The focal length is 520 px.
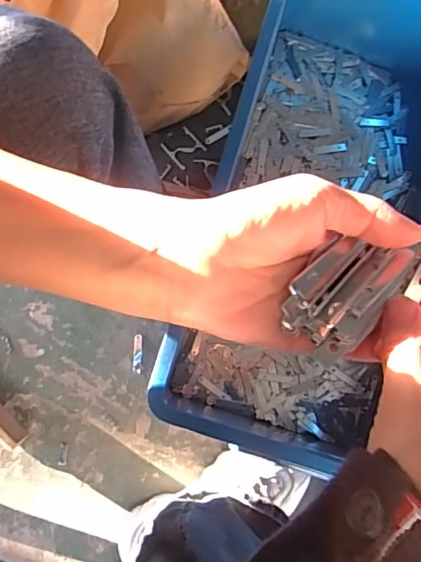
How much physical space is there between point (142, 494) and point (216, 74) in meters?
0.594

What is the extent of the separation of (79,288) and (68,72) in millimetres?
130

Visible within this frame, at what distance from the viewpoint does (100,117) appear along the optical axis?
0.300m

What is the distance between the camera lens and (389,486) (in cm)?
17.3

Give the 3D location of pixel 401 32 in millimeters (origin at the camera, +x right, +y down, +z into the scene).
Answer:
(264, -347, 744)

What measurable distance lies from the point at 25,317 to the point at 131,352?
0.159m

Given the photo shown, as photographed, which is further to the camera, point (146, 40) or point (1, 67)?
point (146, 40)

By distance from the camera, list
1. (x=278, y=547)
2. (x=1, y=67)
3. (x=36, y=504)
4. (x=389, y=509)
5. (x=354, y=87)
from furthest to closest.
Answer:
(x=354, y=87) → (x=36, y=504) → (x=1, y=67) → (x=278, y=547) → (x=389, y=509)

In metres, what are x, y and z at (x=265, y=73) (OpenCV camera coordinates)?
(0.079, -0.305, 0.768)

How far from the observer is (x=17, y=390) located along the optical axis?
0.691m

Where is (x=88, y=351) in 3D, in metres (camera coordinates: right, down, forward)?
(-0.172, 0.098, 0.714)

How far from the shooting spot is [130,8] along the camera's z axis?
67.5 cm

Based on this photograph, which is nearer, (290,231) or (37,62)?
(290,231)

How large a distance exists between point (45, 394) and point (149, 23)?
0.521 m

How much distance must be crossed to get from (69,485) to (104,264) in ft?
1.860

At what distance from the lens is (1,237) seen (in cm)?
21.3

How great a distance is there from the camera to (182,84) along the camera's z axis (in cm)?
74.0

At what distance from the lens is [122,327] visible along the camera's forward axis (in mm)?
718

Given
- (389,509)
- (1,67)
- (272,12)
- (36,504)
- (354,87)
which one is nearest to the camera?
(389,509)

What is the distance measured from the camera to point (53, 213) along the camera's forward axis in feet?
0.685

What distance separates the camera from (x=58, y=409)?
69.5 cm

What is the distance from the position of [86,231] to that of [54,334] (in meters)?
0.542

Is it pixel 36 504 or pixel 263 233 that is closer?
pixel 263 233
